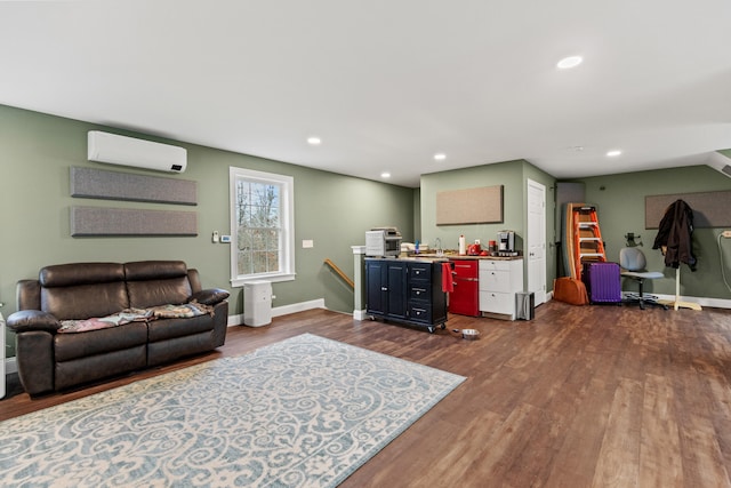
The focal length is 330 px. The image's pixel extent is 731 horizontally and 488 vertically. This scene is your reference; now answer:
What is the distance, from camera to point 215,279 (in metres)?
4.62

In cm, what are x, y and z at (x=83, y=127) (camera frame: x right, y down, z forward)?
(-305, -126, 356)

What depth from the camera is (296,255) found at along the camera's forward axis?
18.4ft

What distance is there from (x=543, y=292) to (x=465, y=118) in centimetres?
410

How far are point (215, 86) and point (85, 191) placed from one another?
2010mm

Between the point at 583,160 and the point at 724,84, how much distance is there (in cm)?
280

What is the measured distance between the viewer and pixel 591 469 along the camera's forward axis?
1.77m

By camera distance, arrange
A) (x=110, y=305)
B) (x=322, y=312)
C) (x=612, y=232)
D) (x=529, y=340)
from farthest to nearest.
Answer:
(x=612, y=232)
(x=322, y=312)
(x=529, y=340)
(x=110, y=305)

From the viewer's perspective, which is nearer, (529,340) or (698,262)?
(529,340)

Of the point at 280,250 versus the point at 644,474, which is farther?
the point at 280,250

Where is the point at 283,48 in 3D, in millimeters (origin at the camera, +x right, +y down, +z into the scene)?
(-556, -1331, 2242)

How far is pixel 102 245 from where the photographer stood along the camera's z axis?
3668mm

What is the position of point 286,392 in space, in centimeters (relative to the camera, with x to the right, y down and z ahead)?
(-64, 119, 265)

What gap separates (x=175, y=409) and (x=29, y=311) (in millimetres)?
1595

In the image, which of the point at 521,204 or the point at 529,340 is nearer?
the point at 529,340

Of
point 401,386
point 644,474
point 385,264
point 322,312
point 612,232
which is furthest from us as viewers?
point 612,232

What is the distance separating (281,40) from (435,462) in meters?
2.74

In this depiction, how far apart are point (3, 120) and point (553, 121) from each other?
5534 millimetres

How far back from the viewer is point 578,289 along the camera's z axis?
604cm

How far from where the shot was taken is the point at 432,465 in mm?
1814

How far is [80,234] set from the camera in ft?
11.5

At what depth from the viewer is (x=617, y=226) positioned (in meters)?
6.62

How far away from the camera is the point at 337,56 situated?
2.34 m
